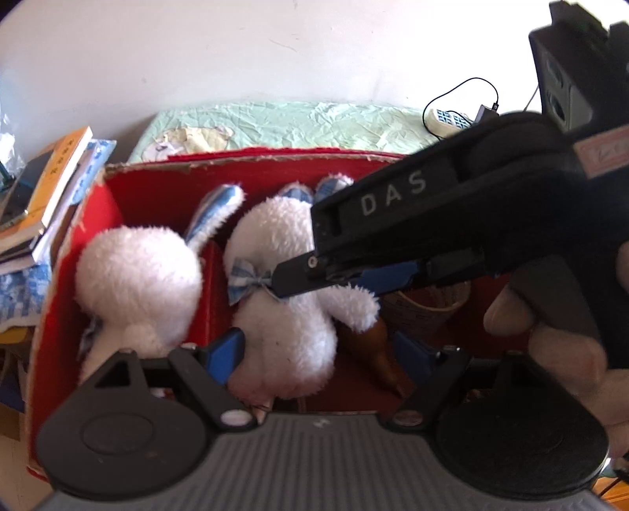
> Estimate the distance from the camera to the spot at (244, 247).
Approximately 0.154 m.
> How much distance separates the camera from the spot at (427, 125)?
0.551 m.
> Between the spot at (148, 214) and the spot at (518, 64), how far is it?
0.886 m
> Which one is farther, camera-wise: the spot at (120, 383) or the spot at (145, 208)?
The spot at (145, 208), I'd say.
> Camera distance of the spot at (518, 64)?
The depth is 0.521 m.
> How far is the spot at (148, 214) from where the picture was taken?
About 0.181 m from the camera.
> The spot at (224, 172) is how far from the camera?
The depth is 0.174 m.
